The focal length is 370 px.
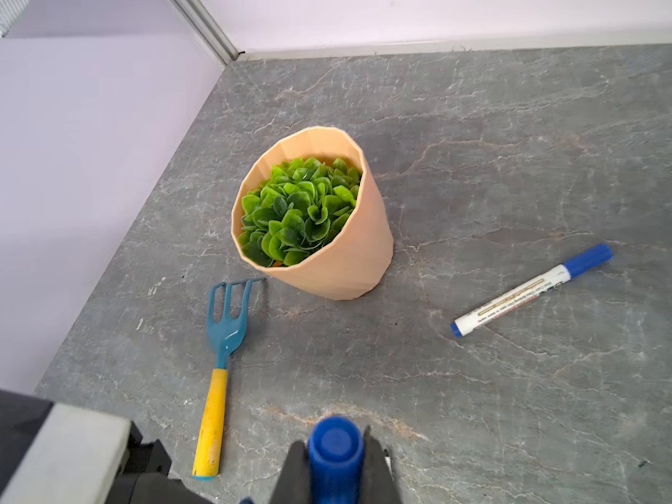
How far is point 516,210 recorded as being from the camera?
1.153ft

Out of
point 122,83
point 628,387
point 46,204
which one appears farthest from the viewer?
point 122,83

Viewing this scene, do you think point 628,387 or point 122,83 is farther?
point 122,83

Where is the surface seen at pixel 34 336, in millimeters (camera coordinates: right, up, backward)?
(-506, -133, -608)

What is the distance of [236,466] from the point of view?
1.239ft

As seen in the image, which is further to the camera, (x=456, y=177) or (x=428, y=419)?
(x=456, y=177)

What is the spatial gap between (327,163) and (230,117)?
36.5cm

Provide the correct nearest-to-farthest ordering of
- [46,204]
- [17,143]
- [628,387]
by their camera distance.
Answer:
[628,387]
[17,143]
[46,204]

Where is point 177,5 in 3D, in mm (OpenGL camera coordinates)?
(-291, 423, -669)

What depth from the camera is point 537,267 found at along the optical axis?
32.4 centimetres

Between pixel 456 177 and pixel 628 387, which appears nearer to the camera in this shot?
pixel 628 387

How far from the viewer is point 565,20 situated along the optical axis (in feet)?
1.340

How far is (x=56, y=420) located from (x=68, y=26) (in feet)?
2.223

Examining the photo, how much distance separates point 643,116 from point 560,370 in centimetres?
23.0

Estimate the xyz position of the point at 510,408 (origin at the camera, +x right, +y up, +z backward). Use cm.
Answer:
(13.8, -11.6, -29.1)

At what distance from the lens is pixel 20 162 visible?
0.544 m

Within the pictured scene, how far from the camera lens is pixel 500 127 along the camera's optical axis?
395 mm

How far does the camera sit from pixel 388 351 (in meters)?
0.353

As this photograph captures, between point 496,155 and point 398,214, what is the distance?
11.5cm

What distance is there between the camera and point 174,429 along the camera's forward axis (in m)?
0.431

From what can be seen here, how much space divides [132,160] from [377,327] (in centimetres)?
55.4

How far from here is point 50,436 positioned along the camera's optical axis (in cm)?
9.3

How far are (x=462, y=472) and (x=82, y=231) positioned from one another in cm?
65.9
